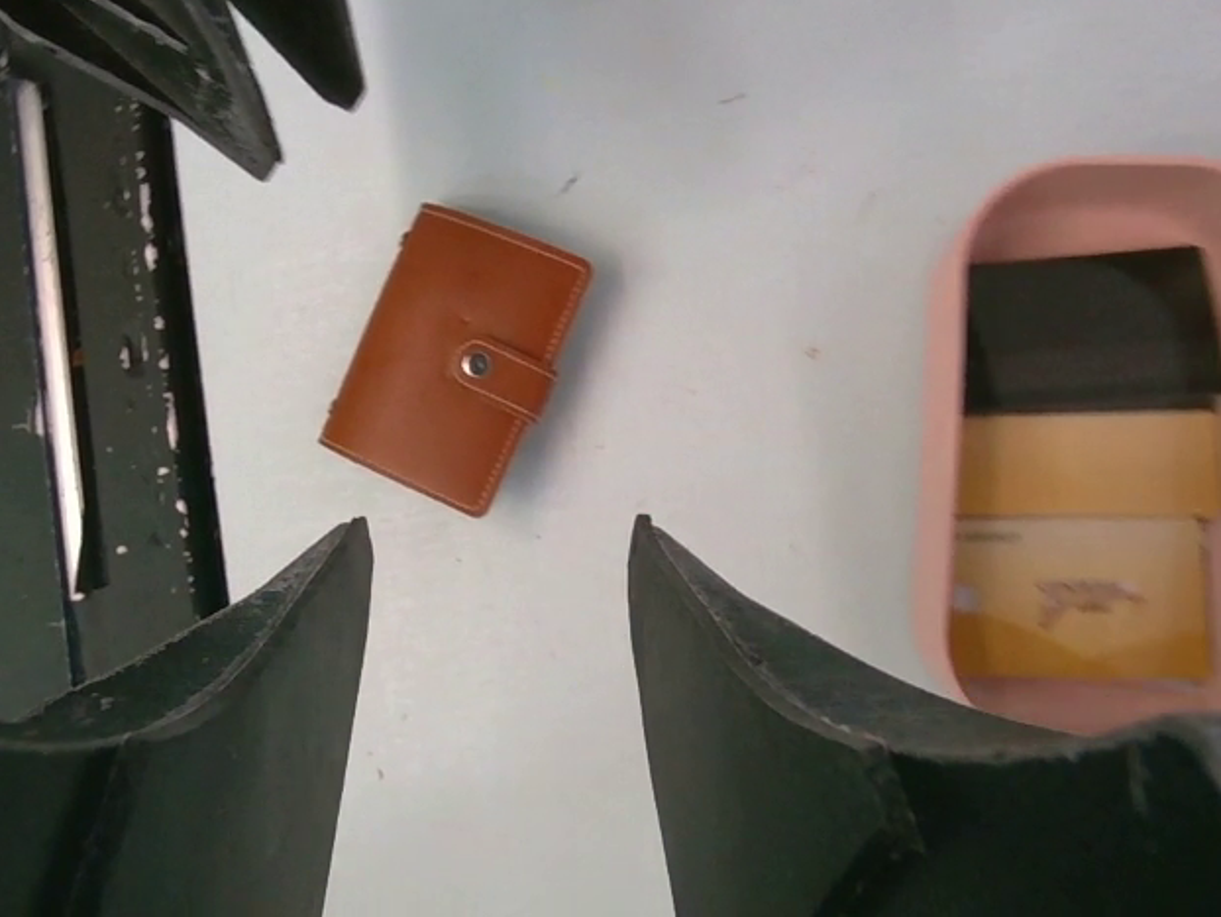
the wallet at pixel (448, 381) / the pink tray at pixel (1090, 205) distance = 231 millimeters.
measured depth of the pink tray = 286 millimeters.
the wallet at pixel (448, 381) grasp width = 77 millimeters.
